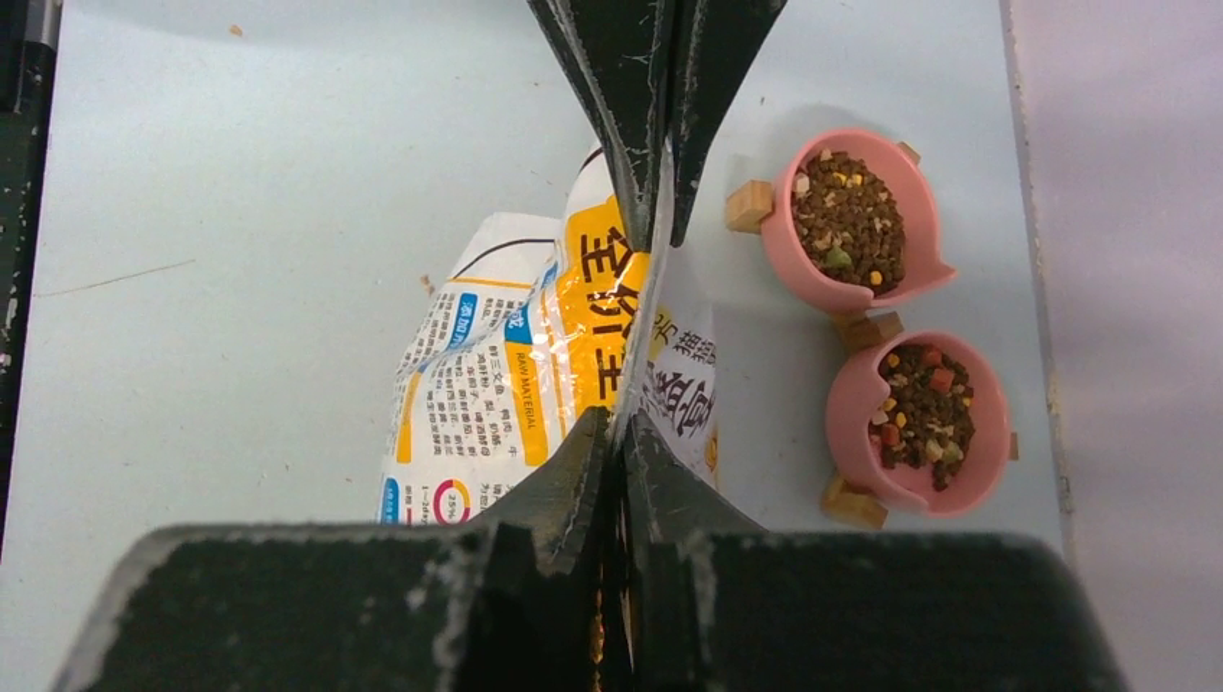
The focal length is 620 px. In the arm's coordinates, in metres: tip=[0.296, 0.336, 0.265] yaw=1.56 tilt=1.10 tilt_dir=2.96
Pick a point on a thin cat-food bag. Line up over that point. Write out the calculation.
Thin cat-food bag: pixel (515, 352)
Going straight down, the gripper lands at: (487, 445)
Error right in the picture ≈ -0.015 m, after correcting for the viewing angle (in raw pixels, the point is right of the landing spot)
Error up in the picture ≈ 0.025 m
Picture right, in the arm's axes = (cos(yaw), sin(yaw)) = (cos(1.56), sin(1.56)) = (0.011, 1.000)
Picture up, in the arm's axes = (-sin(yaw), cos(yaw)) = (-1.000, 0.011)
Move = error right × picture right + error up × picture up = -0.015 × (0.011, 1.000) + 0.025 × (-1.000, 0.011) = (-0.025, -0.015) m
Goal = tip + move = (0.296, 0.336) + (-0.025, -0.015) = (0.271, 0.321) m
Length of the move = √((-0.025)² + (-0.015)²) = 0.029 m
Lined up to begin with (within 0.02 m)? 0.029 ≥ 0.02, so no
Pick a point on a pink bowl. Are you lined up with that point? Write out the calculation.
Pink bowl: pixel (834, 296)
Going straight down, the gripper lands at: (487, 445)
Error right in the picture ≈ 0.216 m
Error up in the picture ≈ 0.099 m
Picture right, in the arm's axes = (cos(yaw), sin(yaw)) = (cos(1.56), sin(1.56)) = (0.011, 1.000)
Picture up, in the arm's axes = (-sin(yaw), cos(yaw)) = (-1.000, 0.011)
Move = error right × picture right + error up × picture up = 0.216 × (0.011, 1.000) + 0.099 × (-1.000, 0.011) = (-0.097, 0.217) m
Goal = tip + move = (0.296, 0.336) + (-0.097, 0.217) = (0.199, 0.553) m
Length of the move = √((-0.097)² + 0.217²) = 0.238 m
Lined up (within 0.02 m)? 0.238 ≥ 0.02, so no
